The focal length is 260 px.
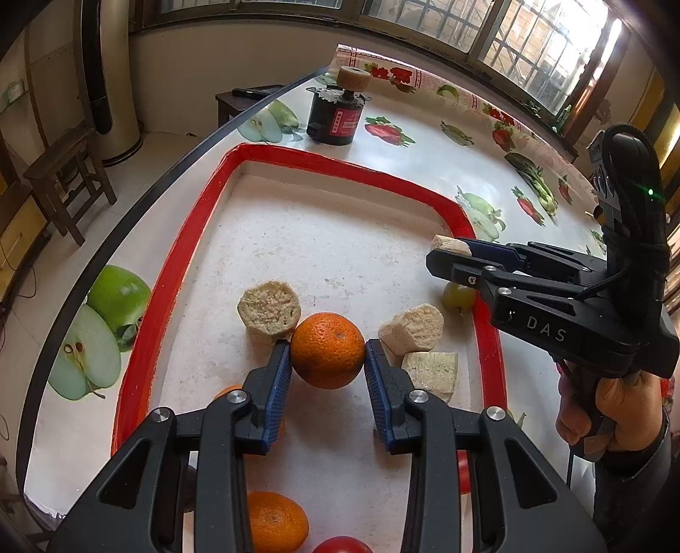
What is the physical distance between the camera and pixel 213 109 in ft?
4.144

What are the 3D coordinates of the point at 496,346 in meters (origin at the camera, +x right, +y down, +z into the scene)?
(0.115, 0.046, 0.146)

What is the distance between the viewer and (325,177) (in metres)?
0.207

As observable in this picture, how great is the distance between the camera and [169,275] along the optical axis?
0.121 metres

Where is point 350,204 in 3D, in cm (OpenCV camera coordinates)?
(2.0, -6.3, 21.3)

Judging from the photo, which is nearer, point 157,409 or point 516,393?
point 157,409

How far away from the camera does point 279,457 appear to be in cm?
11.0

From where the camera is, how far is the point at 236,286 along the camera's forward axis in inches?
6.05

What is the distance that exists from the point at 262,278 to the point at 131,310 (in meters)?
0.087

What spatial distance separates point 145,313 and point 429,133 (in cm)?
45.5

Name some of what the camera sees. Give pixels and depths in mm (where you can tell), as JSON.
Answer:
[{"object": "red tomato", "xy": [342, 545]}, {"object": "orange", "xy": [328, 350], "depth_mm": 107}]

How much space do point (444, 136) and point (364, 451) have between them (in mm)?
475

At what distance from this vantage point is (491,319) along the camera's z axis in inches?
4.19

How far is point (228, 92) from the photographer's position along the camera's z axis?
0.905m

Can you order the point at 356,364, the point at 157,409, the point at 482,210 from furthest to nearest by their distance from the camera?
the point at 482,210 → the point at 356,364 → the point at 157,409

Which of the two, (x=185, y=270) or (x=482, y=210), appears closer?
(x=185, y=270)

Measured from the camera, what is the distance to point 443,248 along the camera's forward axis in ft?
0.545

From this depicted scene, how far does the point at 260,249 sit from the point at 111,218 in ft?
4.581
